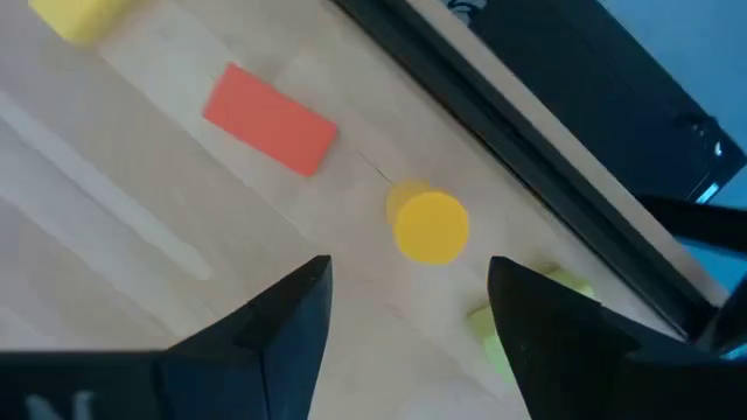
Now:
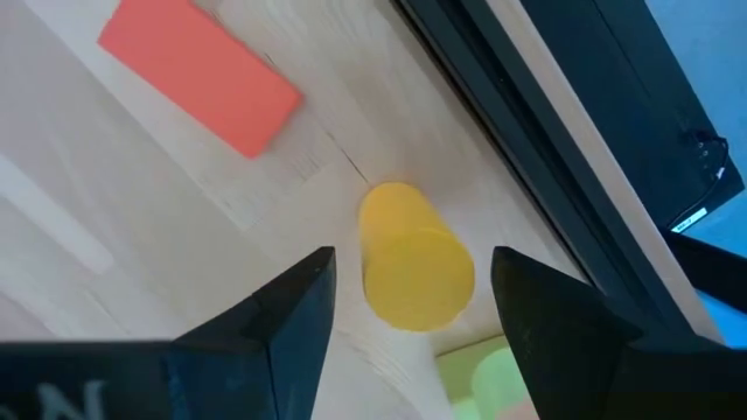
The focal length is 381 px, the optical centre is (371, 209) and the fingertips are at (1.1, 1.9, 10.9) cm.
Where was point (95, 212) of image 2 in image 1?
[198, 235]
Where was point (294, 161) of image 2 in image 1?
[337, 176]
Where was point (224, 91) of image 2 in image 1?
[287, 133]
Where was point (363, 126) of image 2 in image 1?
[383, 144]
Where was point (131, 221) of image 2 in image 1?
[223, 237]
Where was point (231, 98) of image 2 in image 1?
[292, 137]
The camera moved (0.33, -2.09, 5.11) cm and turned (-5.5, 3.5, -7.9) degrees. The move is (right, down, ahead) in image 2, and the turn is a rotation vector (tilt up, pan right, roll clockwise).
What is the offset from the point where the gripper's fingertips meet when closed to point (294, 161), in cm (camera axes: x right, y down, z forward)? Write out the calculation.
In image 1: (337, 176)
Lens distortion: small
Corrected for the turn = (337, 176) rotated by (5.5, -3.5, 7.9) degrees = (320, 132)
Disparity in y = 132 − 161 = -29 px
Pixels from centre = 132 − 209 = -77 px
Depth = (focal length × move down − pixels from centre × move ahead) / disparity = (381 × (-2.09) − (-77) × 5.11) / (-29) = (-796.29 − (-393.47)) / (-29) = -402.82 / (-29) = 13.9 cm
Right of the camera = (x − centre x) × depth / focal length = (294 − 371) × 13.9 / 381 = -2.8 cm
Down from the camera = (y − centre y) × depth / focal length = (161 − 209) × 13.9 / 381 = -1.8 cm
From the fingertips = (right, down, depth) − fingertips = (-2.8, -1.8, 13.9) − (1.1, 1.9, 10.9) = (-3.9, -3.7, 3.0) cm
Between the fingers? no
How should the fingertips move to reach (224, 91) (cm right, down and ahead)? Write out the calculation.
In image 1: (287, 133)
Lens distortion: small
Corrected for the turn = (287, 133) rotated by (5.5, -3.5, 7.9) degrees = (274, 80)
Disparity in x = 274 − 224 = 50 px
Pixels from centre = 274 − 371 = -97 px
Depth = (focal length × move right − pixels from centre × move ahead) / disparity = (381 × 0.33 − (-97) × 5.11) / 50 = (125.73 − (-495.67)) / 50 = 621.4 / 50 = 12.4 cm
Right of the camera = (x − centre x) × depth / focal length = (224 − 371) × 12.4 / 381 = -4.8 cm
Down from the camera = (y − centre y) × depth / focal length = (91 − 209) × 12.4 / 381 = -3.8 cm
From the fingertips = (right, down, depth) − fingertips = (-4.8, -3.8, 12.4) − (1.1, 1.9, 10.9) = (-5.9, -5.7, 1.5) cm
Between the fingers? no
